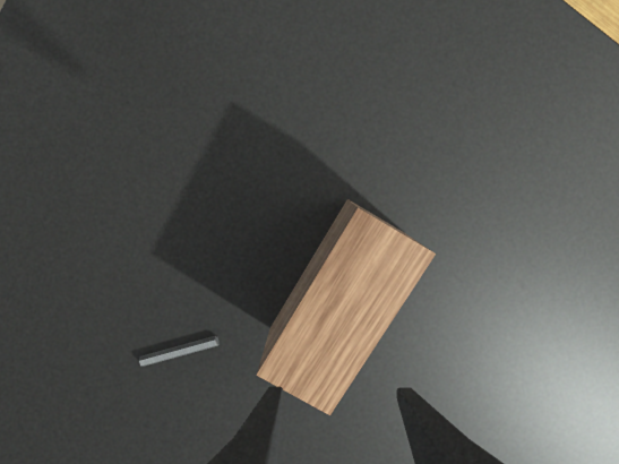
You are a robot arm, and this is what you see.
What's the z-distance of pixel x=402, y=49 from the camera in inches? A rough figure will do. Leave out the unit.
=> 10
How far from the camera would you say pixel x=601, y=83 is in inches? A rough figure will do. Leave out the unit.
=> 10
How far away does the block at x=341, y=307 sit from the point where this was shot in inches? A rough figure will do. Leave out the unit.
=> 8
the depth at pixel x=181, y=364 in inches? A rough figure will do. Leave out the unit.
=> 11
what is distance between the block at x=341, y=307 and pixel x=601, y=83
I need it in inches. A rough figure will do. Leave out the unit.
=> 8
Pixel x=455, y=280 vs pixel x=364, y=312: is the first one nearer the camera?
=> no
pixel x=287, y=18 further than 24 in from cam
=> no
